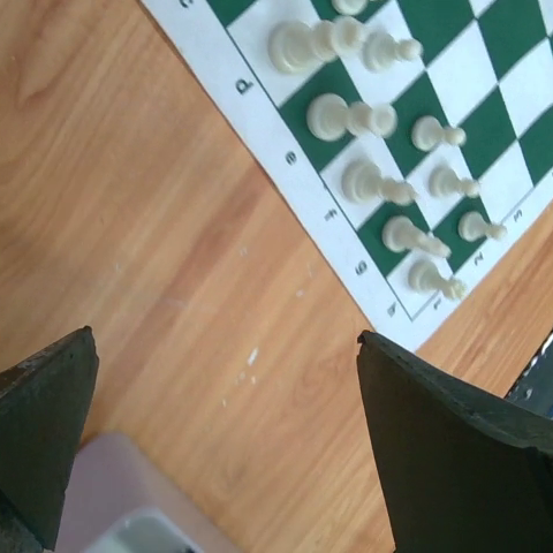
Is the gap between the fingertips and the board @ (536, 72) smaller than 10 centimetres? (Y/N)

N

